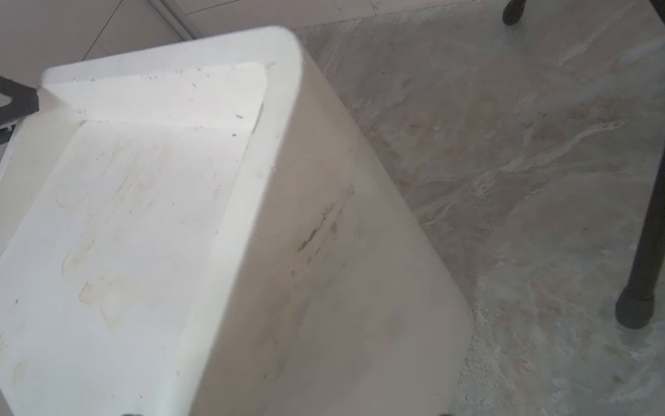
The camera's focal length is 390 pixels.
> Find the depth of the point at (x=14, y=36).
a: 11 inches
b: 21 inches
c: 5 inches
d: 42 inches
b
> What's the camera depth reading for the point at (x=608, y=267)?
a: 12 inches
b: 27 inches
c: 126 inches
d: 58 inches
a
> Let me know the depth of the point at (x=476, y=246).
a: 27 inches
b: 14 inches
b
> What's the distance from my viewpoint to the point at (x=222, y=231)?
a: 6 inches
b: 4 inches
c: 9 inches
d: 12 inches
b
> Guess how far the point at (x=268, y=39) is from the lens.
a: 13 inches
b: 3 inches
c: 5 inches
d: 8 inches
c
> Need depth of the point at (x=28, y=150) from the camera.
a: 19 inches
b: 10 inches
b
